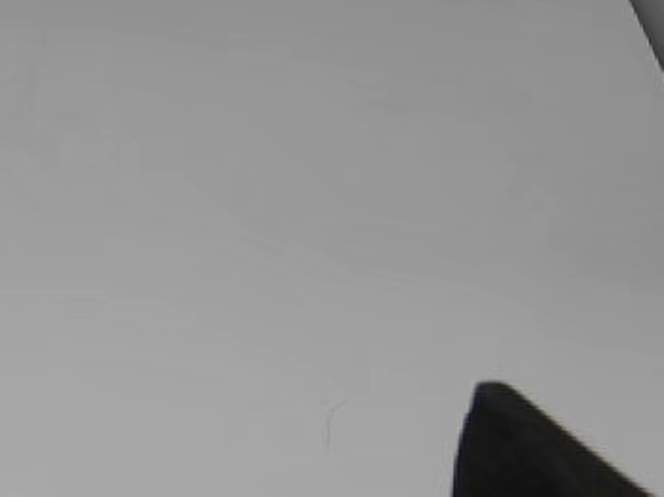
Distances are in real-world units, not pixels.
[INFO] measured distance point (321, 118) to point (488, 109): 8.8 centimeters
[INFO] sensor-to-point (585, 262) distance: 43.9 centimeters
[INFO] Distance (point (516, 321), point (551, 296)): 2.3 centimeters
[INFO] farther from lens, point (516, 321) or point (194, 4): Point (194, 4)
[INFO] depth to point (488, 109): 49.4 centimeters
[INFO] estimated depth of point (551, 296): 42.5 centimeters
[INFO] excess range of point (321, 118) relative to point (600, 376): 7.1 centimeters
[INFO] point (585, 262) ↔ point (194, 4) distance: 24.8 centimeters
